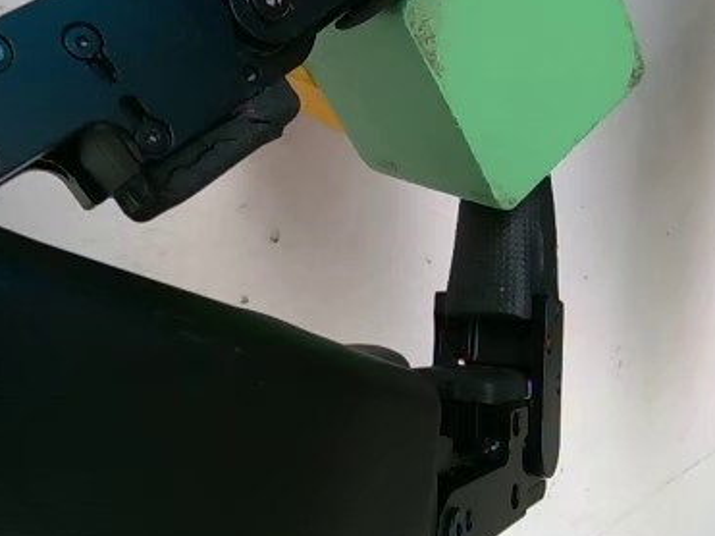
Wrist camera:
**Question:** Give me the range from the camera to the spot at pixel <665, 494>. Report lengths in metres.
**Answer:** ~0.46 metres

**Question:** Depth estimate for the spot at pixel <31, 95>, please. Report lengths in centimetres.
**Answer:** ~7 centimetres

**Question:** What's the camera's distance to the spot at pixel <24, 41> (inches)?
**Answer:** ~3 inches

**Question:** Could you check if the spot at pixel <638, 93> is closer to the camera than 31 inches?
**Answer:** yes

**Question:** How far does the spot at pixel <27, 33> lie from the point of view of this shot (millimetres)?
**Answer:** ~73 millimetres

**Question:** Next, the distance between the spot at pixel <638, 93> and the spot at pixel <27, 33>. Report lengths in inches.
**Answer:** ~13 inches

